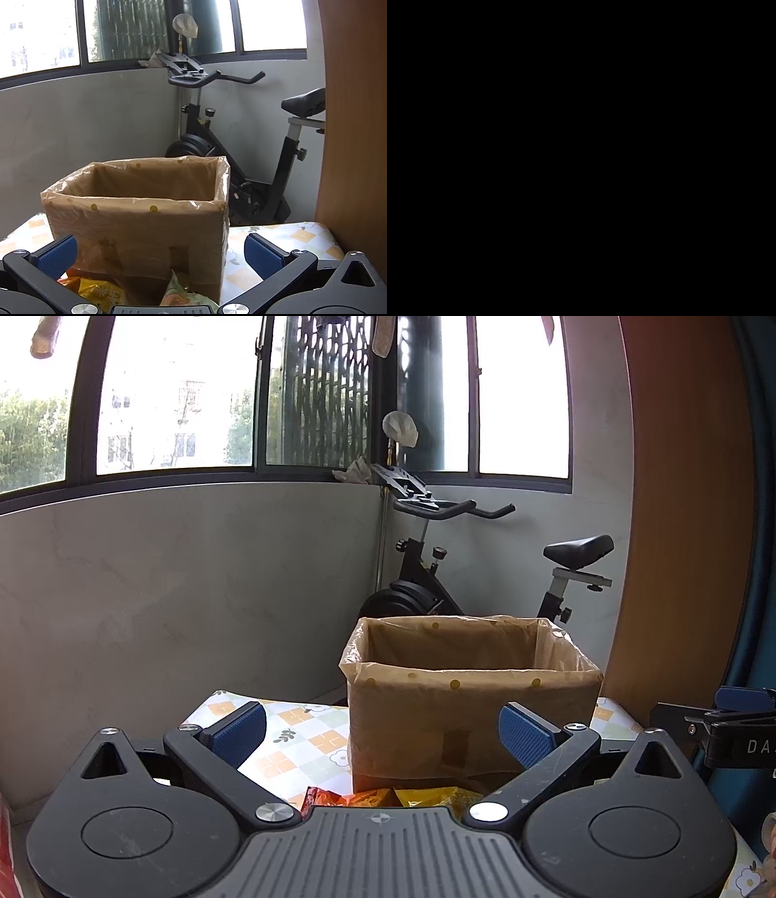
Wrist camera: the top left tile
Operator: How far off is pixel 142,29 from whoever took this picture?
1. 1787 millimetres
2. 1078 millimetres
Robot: 1.
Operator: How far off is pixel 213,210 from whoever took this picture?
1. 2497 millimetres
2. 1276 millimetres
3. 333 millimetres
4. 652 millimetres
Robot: 3.
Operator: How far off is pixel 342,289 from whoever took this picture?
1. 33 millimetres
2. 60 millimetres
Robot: 2.
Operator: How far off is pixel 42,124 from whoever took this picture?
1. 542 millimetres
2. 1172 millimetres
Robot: 2.
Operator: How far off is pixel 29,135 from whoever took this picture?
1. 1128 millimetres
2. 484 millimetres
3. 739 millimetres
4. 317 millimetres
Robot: 1.
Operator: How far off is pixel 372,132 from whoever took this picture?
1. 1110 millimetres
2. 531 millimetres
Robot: 2.
